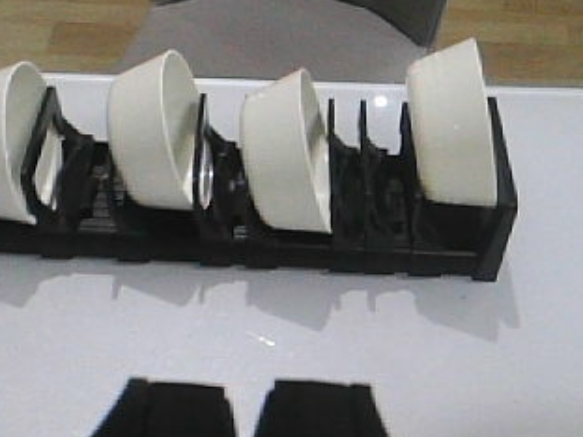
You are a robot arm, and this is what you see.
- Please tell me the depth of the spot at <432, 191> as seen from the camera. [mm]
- 648mm.
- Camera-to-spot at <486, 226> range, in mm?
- 649mm.
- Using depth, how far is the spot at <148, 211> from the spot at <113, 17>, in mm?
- 1786mm.
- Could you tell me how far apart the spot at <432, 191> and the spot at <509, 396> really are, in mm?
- 149mm.
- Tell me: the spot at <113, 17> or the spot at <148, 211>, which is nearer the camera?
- The spot at <148, 211>.
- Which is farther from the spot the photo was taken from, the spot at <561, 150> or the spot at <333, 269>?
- The spot at <561, 150>.
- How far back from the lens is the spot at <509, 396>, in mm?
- 603mm.
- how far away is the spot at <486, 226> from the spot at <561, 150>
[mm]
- 170mm.
